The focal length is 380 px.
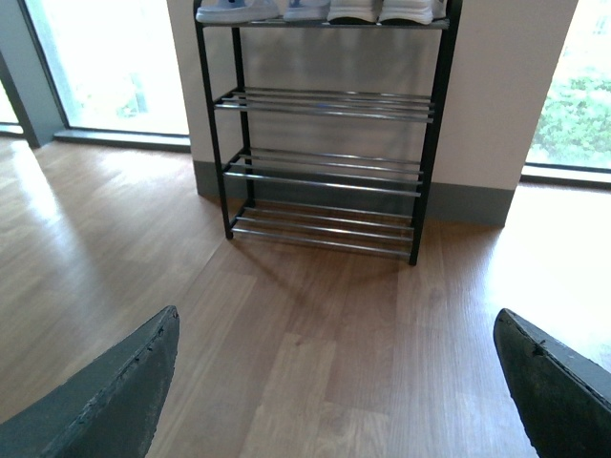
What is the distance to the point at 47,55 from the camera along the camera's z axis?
156.2 centimetres

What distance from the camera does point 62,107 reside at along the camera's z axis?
1667 mm

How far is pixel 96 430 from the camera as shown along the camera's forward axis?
6.6cm

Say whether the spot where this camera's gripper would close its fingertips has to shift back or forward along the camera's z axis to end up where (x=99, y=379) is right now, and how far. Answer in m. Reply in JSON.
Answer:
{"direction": "back", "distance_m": 0.030}

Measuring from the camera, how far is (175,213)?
1150mm

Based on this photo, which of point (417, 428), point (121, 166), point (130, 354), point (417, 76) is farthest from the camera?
point (121, 166)

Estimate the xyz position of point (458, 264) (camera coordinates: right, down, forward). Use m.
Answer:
(0.376, 0.077, 0.933)

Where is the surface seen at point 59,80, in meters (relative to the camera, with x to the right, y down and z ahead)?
(-1.063, -0.661, 1.625)

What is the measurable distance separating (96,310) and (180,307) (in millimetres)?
183

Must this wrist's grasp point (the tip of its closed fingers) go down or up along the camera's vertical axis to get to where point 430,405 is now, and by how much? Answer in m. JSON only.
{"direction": "down", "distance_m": 0.265}

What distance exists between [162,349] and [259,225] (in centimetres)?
101.5

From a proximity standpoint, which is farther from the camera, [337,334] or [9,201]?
[9,201]

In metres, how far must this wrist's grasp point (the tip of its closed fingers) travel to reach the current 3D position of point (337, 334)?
0.683

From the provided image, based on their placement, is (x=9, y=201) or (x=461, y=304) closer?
(x=461, y=304)

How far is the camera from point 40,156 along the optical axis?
4.989ft

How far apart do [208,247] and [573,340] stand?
0.838m

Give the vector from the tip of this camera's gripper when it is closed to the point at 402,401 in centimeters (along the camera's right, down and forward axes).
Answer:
(15.4, 26.0, 53.6)

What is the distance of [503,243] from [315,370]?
0.639 m

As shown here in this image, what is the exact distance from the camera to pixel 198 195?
4.078 ft

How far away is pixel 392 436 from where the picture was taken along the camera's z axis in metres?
0.588

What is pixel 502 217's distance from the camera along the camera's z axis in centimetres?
109.0

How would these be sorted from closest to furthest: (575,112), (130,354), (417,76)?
1. (130,354)
2. (417,76)
3. (575,112)

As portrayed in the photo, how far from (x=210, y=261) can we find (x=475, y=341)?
0.625 metres

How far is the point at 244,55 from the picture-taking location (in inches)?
39.13

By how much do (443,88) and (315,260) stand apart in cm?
48.2

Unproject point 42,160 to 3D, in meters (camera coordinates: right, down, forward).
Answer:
(-1.038, -0.287, 1.484)

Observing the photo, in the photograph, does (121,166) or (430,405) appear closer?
(430,405)
